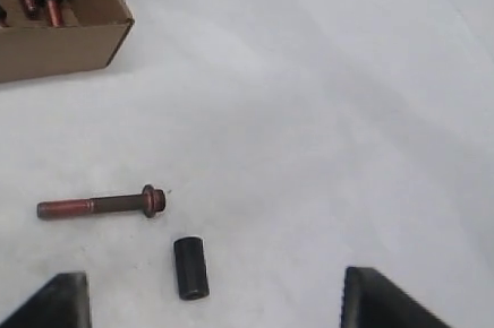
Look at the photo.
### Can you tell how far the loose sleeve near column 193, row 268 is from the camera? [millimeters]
Roughly 319 mm from the viewpoint.

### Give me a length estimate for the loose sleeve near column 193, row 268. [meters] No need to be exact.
About 0.04 m.

